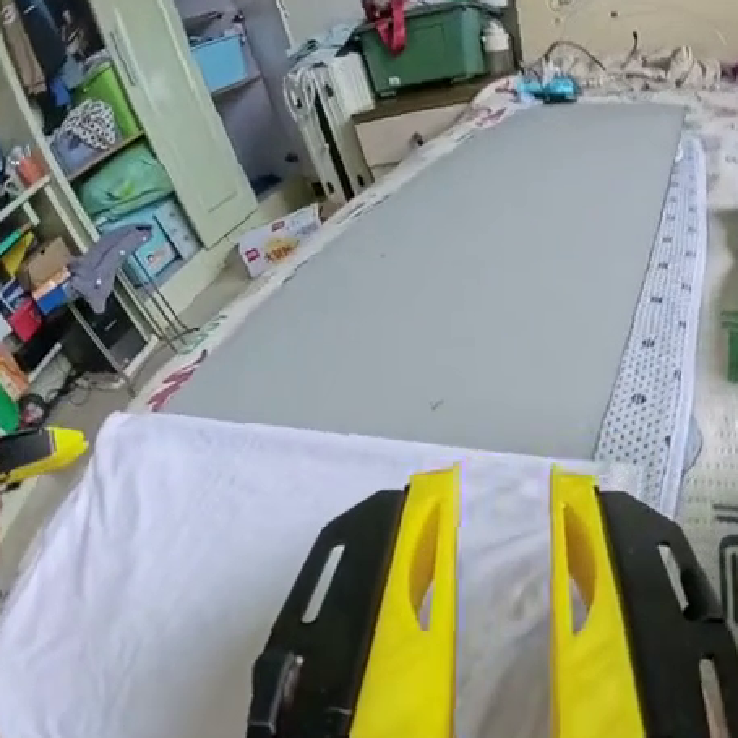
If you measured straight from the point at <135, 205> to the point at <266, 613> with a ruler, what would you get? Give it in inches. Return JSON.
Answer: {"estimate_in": 98.5}
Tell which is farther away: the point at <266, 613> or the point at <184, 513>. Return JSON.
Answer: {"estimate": "point at <184, 513>"}
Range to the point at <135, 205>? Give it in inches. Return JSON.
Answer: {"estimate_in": 88.2}
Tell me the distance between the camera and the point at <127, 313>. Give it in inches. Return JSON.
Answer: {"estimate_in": 83.8}
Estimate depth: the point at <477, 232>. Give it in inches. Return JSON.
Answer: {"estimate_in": 23.2}
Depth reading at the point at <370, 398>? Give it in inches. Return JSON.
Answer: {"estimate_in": 15.7}
